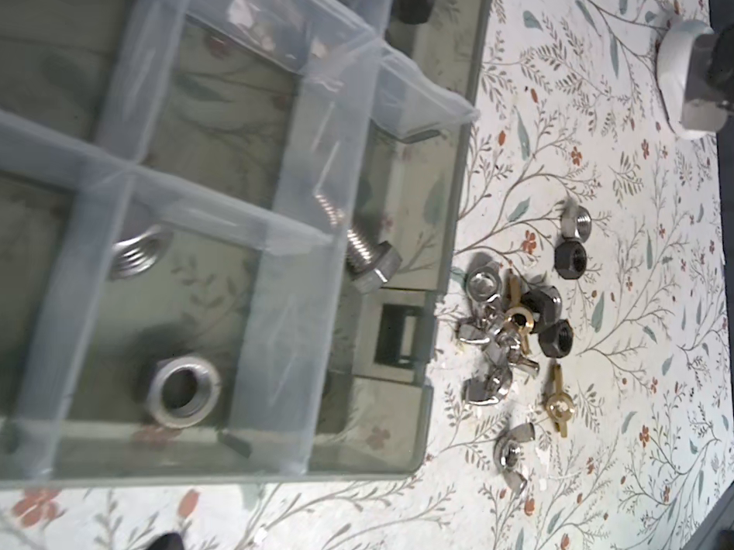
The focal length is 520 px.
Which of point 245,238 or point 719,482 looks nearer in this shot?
point 245,238

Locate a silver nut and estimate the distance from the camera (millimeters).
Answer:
[182, 390], 206 millimeters

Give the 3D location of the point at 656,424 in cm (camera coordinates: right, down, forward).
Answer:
(27.7, 13.3, 46.4)

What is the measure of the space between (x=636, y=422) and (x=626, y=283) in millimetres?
118

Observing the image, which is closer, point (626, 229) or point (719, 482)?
point (626, 229)

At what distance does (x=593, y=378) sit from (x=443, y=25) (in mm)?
273

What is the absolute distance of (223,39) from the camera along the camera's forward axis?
219mm

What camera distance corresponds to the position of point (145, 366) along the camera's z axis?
0.202 m

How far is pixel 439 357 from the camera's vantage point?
291 millimetres

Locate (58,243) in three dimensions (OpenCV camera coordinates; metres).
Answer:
(-0.097, -0.010, 0.186)

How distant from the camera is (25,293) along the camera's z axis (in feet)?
0.594

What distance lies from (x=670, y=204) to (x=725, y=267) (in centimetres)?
21.2

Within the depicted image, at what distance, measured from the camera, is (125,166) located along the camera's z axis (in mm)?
144

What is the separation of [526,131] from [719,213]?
1.320 ft

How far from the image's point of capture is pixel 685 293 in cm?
51.3

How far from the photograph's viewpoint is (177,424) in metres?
0.195

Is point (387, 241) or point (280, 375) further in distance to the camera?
point (387, 241)

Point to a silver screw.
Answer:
(358, 256)

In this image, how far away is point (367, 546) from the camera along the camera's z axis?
0.261 m
